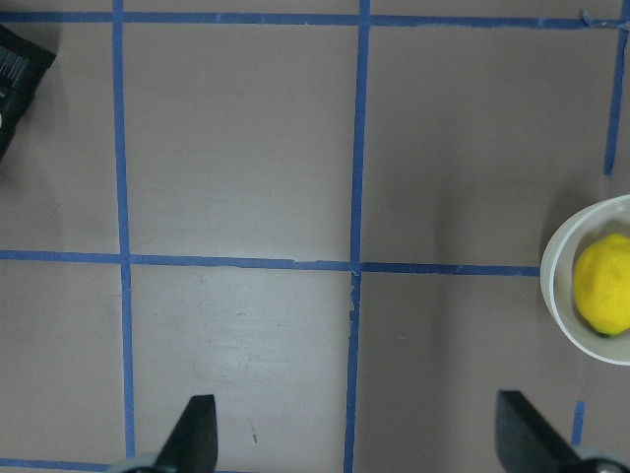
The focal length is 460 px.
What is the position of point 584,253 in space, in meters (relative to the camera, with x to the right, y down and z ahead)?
(0.249, 0.014, 0.426)

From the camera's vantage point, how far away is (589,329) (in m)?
0.435

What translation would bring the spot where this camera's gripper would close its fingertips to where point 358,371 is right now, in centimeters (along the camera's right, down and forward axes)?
(3.1, 8.4, 32.2)

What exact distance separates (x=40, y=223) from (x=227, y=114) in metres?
0.227

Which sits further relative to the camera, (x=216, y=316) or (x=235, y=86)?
(x=216, y=316)

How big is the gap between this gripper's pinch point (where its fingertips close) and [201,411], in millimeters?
55

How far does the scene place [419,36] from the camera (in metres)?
0.435

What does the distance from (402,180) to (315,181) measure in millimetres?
86

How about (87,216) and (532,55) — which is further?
(87,216)

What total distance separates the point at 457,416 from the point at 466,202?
22.7cm

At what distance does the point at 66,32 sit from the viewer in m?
0.447

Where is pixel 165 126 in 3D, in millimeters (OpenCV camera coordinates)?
(-151, -111, 455)

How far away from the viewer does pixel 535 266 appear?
1.512 ft

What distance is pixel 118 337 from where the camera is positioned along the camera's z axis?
0.488 m

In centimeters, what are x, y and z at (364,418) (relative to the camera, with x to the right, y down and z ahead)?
(5.0, 19.3, 48.9)

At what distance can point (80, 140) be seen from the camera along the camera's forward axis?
461mm

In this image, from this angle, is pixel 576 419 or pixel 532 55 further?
pixel 576 419

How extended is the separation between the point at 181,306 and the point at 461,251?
0.295 metres

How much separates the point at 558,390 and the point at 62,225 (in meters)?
0.546

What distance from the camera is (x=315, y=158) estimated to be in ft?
1.490

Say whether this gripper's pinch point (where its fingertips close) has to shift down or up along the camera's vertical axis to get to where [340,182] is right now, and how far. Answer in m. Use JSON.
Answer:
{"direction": "up", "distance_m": 0.113}

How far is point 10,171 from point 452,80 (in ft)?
1.491

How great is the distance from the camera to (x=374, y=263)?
0.466 metres

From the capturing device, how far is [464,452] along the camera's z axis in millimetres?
490

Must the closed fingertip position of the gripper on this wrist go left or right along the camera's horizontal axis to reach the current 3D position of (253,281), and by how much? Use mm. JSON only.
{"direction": "left", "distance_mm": 79}
